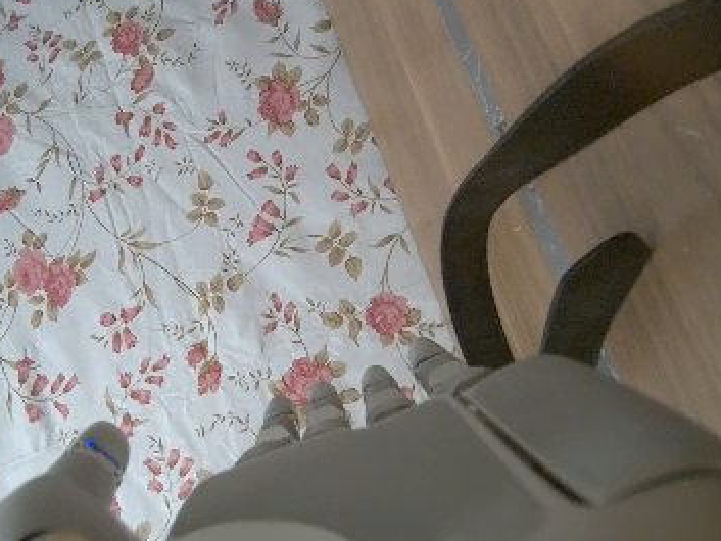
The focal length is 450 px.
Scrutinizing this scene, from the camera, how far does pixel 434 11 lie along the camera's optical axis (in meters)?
0.33

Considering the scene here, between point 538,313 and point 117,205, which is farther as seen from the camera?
point 117,205

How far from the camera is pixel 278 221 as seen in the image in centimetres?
55.9

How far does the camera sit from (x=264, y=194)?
1.858 feet

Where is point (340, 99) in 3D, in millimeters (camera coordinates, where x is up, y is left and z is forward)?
(195, 33, 597)

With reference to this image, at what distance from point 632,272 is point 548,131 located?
0.210ft

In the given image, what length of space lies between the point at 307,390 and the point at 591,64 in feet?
1.36

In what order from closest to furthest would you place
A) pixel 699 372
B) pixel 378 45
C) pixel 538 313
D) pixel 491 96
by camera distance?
pixel 699 372 < pixel 491 96 < pixel 538 313 < pixel 378 45

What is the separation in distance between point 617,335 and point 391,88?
0.985 ft

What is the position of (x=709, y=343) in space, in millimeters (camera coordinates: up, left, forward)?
(-27, -125, 200)

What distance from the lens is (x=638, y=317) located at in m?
0.23

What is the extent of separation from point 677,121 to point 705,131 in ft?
0.04

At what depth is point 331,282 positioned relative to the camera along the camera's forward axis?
0.54 metres

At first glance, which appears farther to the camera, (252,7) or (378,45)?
(252,7)

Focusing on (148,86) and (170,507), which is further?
(148,86)

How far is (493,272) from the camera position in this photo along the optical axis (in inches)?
14.50

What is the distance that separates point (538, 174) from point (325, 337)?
0.32 meters

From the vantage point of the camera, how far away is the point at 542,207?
0.28 m

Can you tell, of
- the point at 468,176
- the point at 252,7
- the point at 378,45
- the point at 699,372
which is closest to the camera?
the point at 699,372

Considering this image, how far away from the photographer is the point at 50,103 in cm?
59.4

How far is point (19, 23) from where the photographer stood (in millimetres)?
627

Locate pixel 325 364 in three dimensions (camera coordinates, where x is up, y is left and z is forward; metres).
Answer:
(-0.100, 0.043, 0.519)

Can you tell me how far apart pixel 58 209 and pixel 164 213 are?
0.505 ft
